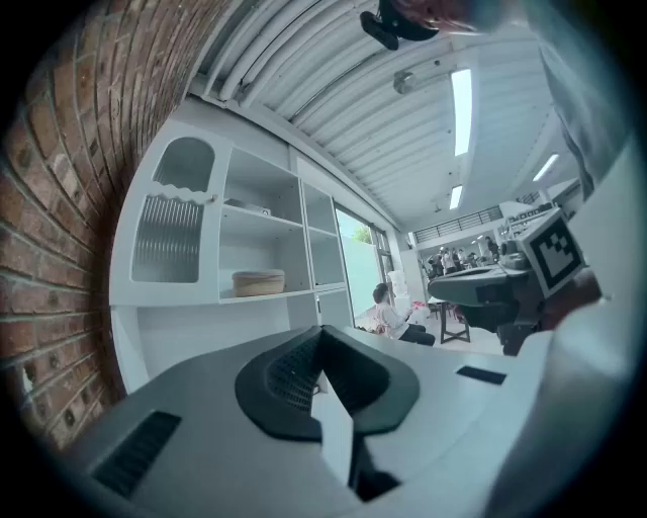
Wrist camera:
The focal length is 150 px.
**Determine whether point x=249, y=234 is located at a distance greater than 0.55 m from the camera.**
Yes

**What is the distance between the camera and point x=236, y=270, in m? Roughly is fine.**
0.7 m

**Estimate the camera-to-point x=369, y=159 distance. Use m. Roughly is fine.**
1.9 m

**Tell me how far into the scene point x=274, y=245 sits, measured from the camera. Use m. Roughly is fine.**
0.9 m

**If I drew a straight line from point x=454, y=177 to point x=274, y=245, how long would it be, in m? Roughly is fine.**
3.6 m

